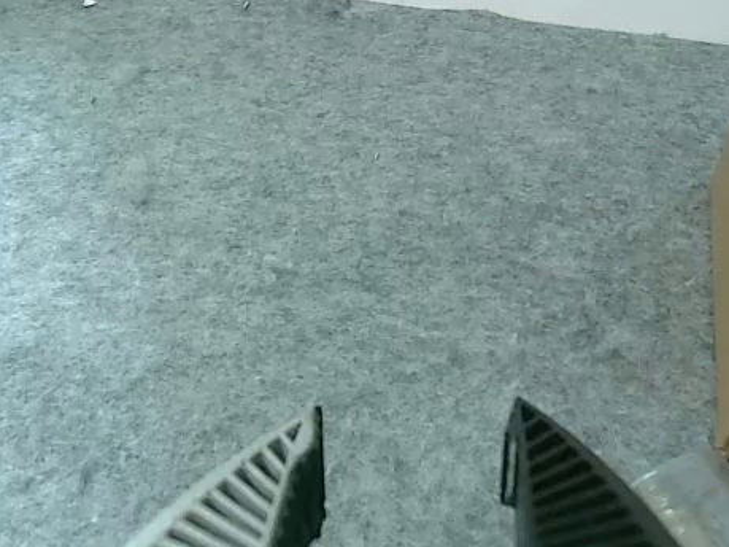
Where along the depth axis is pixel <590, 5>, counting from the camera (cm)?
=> about 47.9 cm
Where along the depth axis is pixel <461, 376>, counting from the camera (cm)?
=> about 27.8 cm
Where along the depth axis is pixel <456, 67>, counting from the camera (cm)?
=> about 42.8 cm
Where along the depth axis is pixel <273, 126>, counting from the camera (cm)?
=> about 39.7 cm
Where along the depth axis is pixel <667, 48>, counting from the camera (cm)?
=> about 44.2 cm
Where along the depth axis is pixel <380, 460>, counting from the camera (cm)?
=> about 25.3 cm
